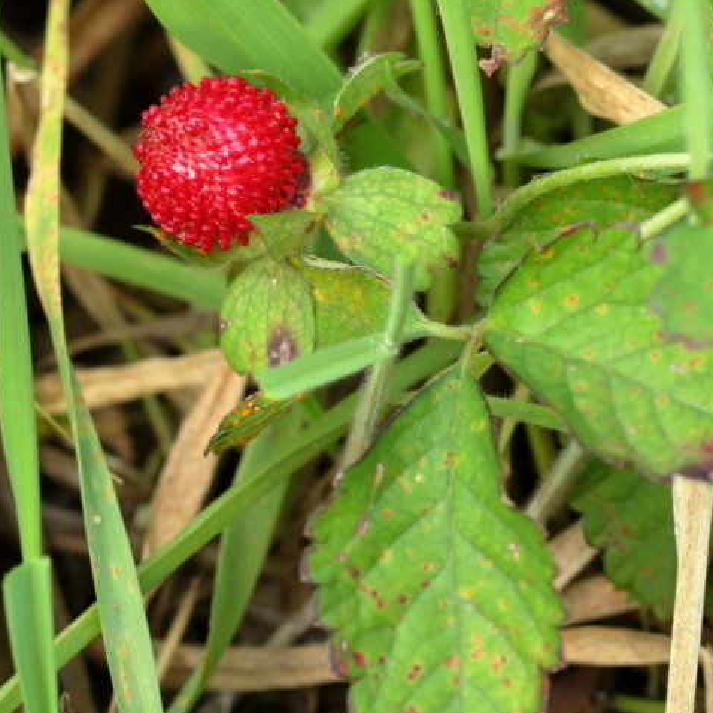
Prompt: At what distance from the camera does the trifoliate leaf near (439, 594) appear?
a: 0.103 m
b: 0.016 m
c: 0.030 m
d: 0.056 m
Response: a: 0.103 m

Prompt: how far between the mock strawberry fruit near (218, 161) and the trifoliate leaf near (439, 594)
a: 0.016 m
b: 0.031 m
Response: b: 0.031 m

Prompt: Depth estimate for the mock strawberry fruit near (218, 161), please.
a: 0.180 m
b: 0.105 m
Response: b: 0.105 m

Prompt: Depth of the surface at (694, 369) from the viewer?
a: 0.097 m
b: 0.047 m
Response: a: 0.097 m

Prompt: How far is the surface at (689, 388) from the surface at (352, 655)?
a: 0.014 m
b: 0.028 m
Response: b: 0.028 m

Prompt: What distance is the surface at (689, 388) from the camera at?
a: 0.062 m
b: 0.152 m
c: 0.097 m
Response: c: 0.097 m

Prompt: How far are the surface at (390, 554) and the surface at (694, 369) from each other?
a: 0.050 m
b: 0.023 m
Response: b: 0.023 m

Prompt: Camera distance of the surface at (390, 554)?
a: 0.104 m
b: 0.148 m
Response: a: 0.104 m

